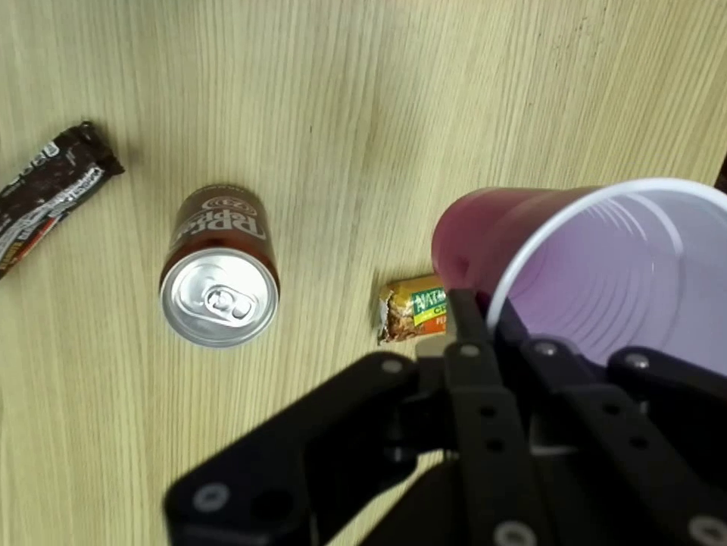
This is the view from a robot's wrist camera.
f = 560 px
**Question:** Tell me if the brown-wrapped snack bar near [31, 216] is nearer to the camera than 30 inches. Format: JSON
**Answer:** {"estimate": true}

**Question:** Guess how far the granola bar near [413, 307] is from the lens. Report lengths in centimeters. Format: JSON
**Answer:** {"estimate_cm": 39.4}

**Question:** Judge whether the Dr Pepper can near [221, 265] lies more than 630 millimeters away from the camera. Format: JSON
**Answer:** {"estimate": false}

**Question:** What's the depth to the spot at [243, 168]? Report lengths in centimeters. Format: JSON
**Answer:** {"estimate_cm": 34.9}

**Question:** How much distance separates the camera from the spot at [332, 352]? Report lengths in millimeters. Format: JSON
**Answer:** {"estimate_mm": 415}

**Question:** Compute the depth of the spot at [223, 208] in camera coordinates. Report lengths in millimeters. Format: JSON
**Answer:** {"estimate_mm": 303}

